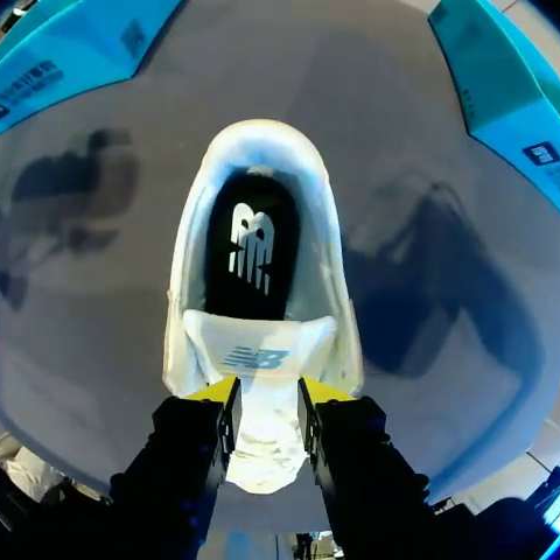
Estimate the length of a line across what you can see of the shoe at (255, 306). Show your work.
Real size: about 8.7 cm
Endpoints: (169, 306), (351, 306)
Apparent size = 351 - 169 = 182 px
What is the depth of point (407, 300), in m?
0.211
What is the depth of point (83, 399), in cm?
21.5
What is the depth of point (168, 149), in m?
0.186
